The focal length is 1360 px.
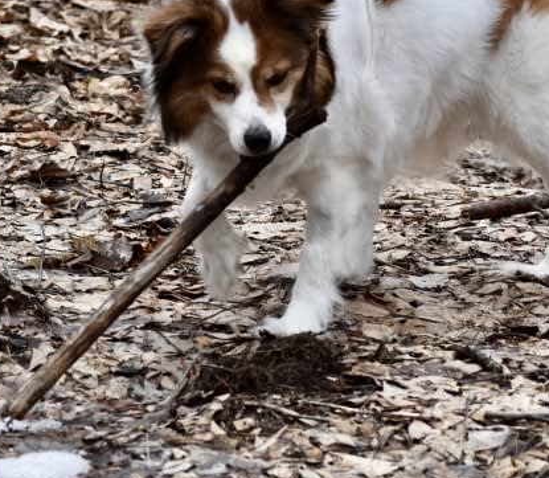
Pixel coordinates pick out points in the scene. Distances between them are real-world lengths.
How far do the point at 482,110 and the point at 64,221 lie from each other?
6.50 feet

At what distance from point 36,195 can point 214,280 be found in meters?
1.52

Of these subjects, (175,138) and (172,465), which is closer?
(172,465)

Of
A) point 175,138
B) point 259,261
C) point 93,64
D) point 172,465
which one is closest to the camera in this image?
point 172,465

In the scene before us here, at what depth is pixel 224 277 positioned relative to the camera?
5378mm

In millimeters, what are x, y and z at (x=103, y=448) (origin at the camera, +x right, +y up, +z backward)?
(-539, -658, -4321)

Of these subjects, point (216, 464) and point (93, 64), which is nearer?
point (216, 464)

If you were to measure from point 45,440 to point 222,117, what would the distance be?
1.30 meters

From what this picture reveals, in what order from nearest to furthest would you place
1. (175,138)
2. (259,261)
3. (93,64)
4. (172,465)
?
(172,465), (175,138), (259,261), (93,64)

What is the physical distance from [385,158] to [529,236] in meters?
1.14

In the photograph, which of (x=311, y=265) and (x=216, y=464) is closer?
(x=216, y=464)

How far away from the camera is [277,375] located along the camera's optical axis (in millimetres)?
4776

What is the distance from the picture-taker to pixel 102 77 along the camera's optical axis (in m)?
7.96

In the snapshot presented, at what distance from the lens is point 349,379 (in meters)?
4.88

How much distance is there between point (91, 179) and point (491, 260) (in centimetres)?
203

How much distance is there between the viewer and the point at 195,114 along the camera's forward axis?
497 centimetres

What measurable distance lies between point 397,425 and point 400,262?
1796 mm

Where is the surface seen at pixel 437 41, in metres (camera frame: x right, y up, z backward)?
(0.69, 0.83, -5.69)

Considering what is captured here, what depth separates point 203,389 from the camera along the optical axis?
4.66m

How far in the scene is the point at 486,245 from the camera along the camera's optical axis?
644 cm

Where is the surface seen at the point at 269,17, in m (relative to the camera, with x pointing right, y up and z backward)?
(-0.02, 0.79, -4.85)

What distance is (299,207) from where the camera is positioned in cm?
698

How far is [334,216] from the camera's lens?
5417mm
